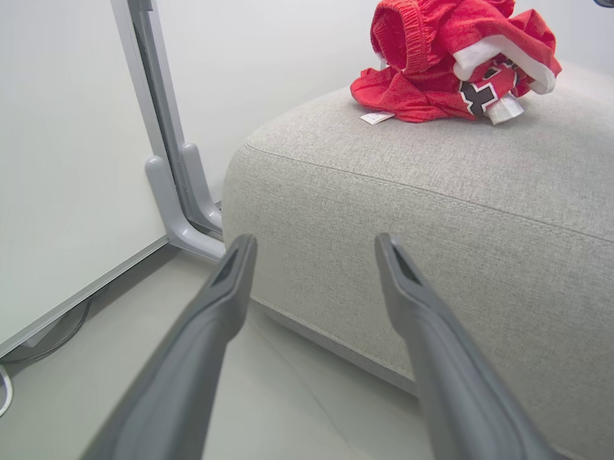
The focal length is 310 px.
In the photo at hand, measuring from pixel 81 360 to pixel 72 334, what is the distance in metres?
0.063

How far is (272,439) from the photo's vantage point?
0.417m

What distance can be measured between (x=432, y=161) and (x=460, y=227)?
0.225 ft

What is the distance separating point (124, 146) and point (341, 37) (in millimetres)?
786

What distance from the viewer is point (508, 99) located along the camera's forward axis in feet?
0.948

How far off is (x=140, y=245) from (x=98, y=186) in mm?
140

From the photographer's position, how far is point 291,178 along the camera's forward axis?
0.330 m

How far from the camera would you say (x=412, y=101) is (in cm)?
32.3

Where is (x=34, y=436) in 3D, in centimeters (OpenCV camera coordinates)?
(-37.0, 28.1, 42.6)

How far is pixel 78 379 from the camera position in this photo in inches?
19.37

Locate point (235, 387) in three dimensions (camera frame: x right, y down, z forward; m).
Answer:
(-0.105, 0.236, 0.475)

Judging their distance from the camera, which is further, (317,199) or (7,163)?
(7,163)

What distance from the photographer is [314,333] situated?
16.82 inches

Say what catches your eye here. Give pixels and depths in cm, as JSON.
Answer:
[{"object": "seat", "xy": [459, 210], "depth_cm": 24.9}, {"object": "grey metal post", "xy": [168, 160], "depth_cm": 61.9}]

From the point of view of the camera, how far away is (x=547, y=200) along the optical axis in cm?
22.8

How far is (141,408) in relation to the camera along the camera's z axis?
2.25 inches

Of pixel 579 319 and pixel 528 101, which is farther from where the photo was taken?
pixel 528 101

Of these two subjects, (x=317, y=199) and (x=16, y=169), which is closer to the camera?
(x=317, y=199)
